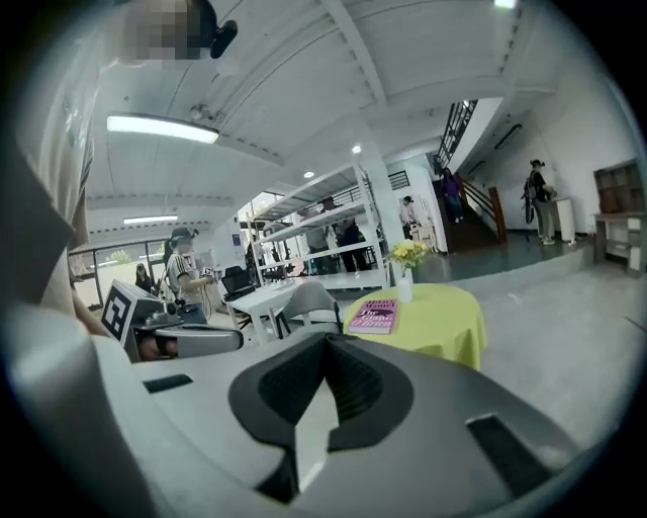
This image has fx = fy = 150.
**Question:** If I'm looking through this camera, how far away is pixel x=260, y=326 in metres? Just the number.
**Answer:** 1.11

**Question:** how far away is pixel x=407, y=150 from the camera in this shot
[metres] Just the number.
**Answer:** 6.33

**Question:** Depth-wise, which is further back, pixel x=463, y=259 or pixel x=236, y=343?
**Answer:** pixel x=463, y=259

